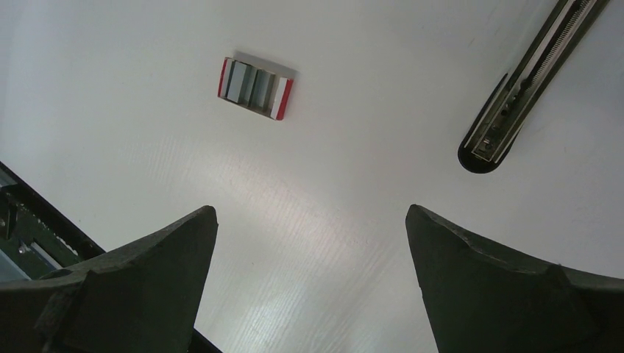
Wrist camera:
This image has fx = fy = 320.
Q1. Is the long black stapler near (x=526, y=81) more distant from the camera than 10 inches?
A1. No.

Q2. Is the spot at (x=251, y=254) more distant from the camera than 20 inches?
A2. No.

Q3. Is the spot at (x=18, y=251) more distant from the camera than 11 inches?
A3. Yes.

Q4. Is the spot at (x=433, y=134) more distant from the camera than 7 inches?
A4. Yes.

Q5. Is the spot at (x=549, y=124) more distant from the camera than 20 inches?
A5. No.

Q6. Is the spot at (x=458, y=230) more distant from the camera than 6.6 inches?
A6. No.

